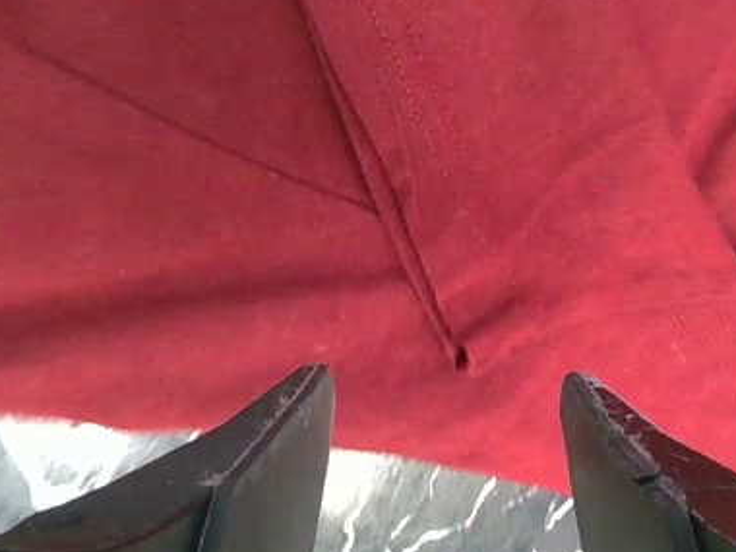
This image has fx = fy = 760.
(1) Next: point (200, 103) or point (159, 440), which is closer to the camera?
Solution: Point (200, 103).
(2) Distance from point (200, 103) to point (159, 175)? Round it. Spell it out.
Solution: Two centimetres.
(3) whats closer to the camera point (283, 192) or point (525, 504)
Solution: Point (283, 192).
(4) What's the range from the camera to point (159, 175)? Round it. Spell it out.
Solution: Seventeen centimetres.
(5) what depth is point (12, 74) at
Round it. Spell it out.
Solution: Sixteen centimetres.
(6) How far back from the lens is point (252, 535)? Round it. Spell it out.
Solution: Ten centimetres.
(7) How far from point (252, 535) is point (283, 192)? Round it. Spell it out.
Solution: Ten centimetres.
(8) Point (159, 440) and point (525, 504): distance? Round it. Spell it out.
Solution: Thirteen centimetres.
